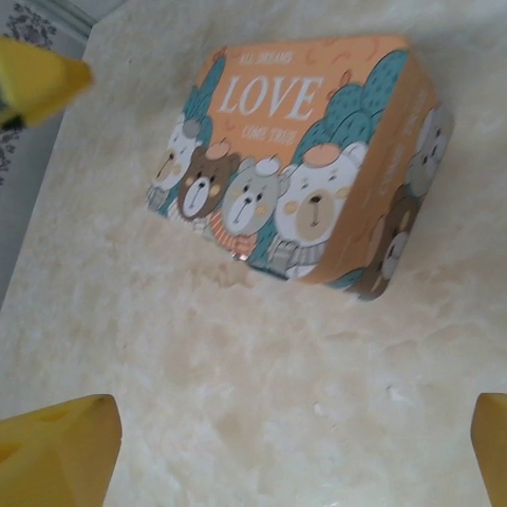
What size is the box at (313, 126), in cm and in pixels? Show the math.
Real size: about 13.1 cm
Edges: (254, 268), (351, 38)
Apparent size = sqrt((351 - 254)^2 + (268 - 38)^2) = 250 px
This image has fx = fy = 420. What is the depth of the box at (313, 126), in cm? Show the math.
Distance from the camera = focal length * real size / apparent size = 420 * 13.1 / 250 = 22.0 cm
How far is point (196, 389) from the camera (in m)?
0.323
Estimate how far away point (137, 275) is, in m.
0.421
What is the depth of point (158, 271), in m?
0.398
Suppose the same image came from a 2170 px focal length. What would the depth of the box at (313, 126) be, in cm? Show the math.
Distance from the camera = focal length * real size / apparent size = 2170 * 13.1 / 250 = 113.7 cm
